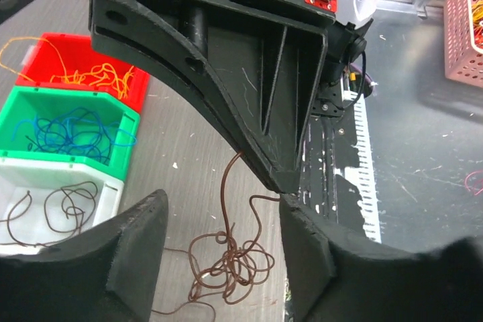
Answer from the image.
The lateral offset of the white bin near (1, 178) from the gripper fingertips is 31.5 centimeters left.
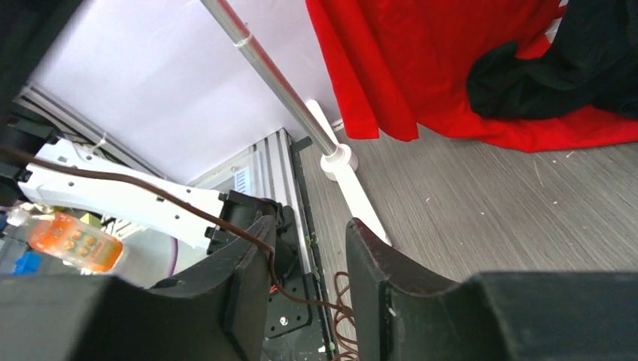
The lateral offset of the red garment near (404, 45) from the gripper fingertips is 9.7 centimeters right.
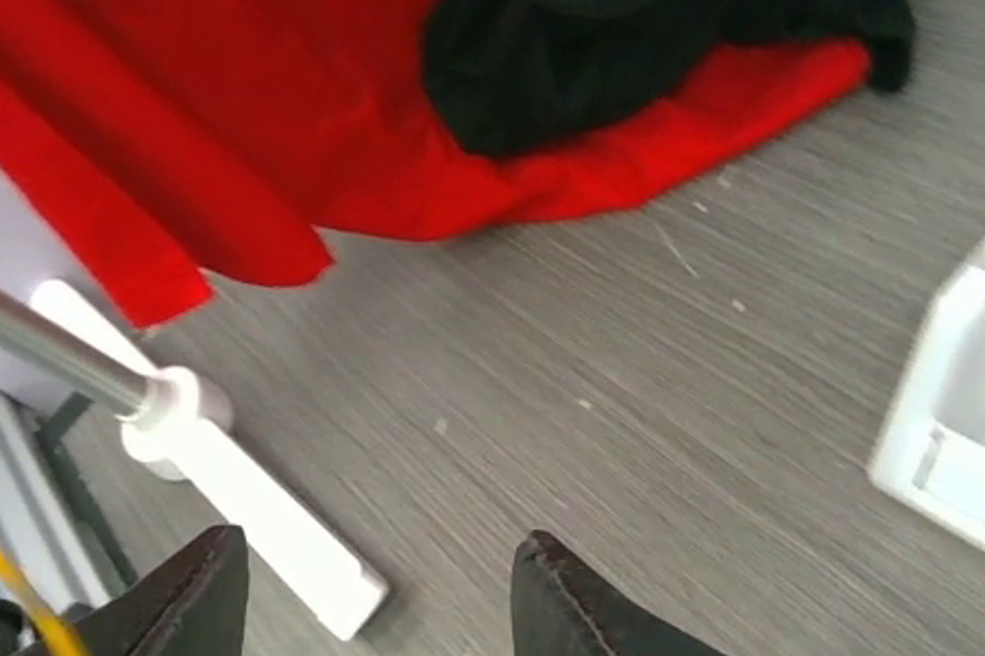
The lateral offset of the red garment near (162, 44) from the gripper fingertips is 7.8 centimeters left.
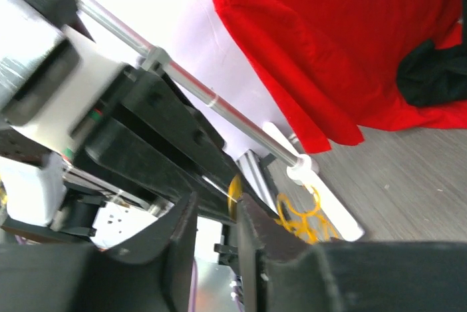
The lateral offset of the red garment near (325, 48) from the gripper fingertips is 13.4 centimeters right.
